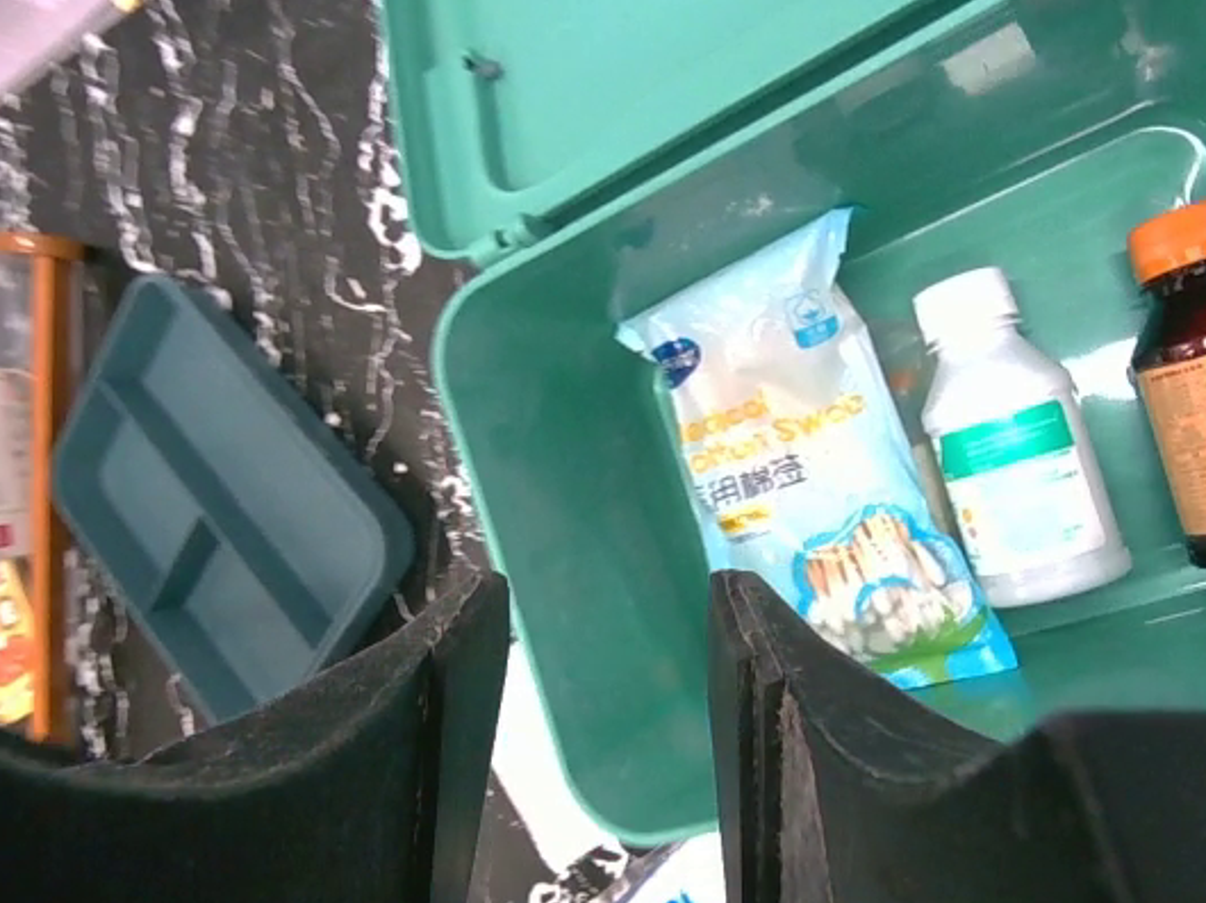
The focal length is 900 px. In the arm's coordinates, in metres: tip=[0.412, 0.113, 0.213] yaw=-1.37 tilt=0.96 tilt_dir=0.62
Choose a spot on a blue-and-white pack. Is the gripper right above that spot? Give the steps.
Blue-and-white pack: at (806, 499)
Spot straight below the gripper: (854, 527)
Offset right in the picture ≈ -0.016 m
Offset up in the picture ≈ 0.008 m
Picture right, in the arm's axes = (cos(yaw), sin(yaw)) = (cos(-1.37), sin(-1.37)) = (0.199, -0.980)
Picture up, in the arm's axes = (-sin(yaw), cos(yaw)) = (0.980, 0.199)
Move = offset right × picture right + offset up × picture up = -0.016 × (0.199, -0.980) + 0.008 × (0.980, 0.199) = (0.005, 0.017) m
Goal = tip + move = (0.412, 0.113) + (0.005, 0.017) = (0.417, 0.130) m
Length of the move = √(0.005² + 0.017²) = 0.018 m
Lined up (within 0.02 m)? 0.018 < 0.02, so yes
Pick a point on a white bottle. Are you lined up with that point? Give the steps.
White bottle: at (1004, 421)
Spot straight below the gripper: (854, 527)
Offset right in the picture ≈ 0.044 m
Offset up in the picture ≈ 0.033 m
Picture right, in the arm's axes = (cos(yaw), sin(yaw)) = (cos(-1.37), sin(-1.37)) = (0.199, -0.980)
Picture up, in the arm's axes = (-sin(yaw), cos(yaw)) = (0.980, 0.199)
Move = offset right × picture right + offset up × picture up = 0.044 × (0.199, -0.980) + 0.033 × (0.980, 0.199) = (0.041, -0.037) m
Goal = tip + move = (0.412, 0.113) + (0.041, -0.037) = (0.453, 0.076) m
Length of the move = √(0.041² + (-0.037)²) = 0.055 m
Lined up (within 0.02 m)? 0.055 ≥ 0.02, so no
